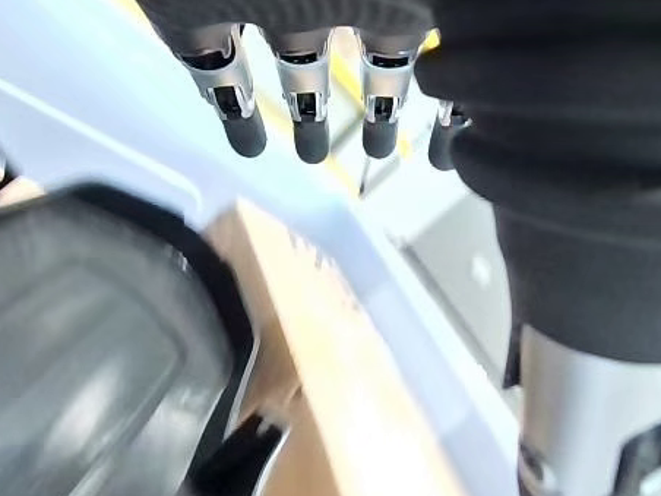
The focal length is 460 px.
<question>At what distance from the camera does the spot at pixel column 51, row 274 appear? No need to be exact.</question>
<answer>24 centimetres</answer>
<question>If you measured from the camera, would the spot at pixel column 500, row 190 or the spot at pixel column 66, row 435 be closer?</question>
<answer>The spot at pixel column 500, row 190</answer>
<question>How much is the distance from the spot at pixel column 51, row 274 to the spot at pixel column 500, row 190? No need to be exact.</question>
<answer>24 centimetres</answer>
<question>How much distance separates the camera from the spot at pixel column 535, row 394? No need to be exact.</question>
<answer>7 centimetres</answer>
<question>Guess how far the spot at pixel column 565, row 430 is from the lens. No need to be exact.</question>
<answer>7 centimetres</answer>
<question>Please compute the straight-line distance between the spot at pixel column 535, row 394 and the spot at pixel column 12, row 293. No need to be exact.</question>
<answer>23 centimetres</answer>
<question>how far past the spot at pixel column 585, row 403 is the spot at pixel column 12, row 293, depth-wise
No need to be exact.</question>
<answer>15 centimetres</answer>
